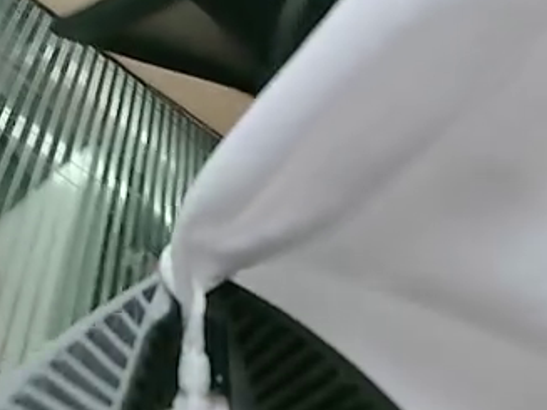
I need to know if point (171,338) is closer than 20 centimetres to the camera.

Yes

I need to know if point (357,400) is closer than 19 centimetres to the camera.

Yes

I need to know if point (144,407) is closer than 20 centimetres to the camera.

Yes

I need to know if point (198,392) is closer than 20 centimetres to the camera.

Yes

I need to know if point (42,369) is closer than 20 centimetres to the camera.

Yes

